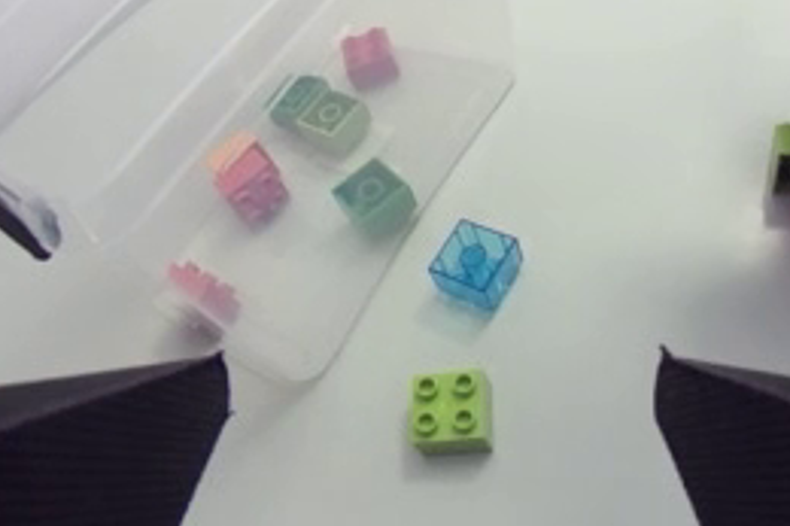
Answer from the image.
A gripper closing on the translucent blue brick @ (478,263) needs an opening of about 3.8 centimetres.
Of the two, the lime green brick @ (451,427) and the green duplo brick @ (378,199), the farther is the green duplo brick.
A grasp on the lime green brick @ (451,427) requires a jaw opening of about 3.3 centimetres.
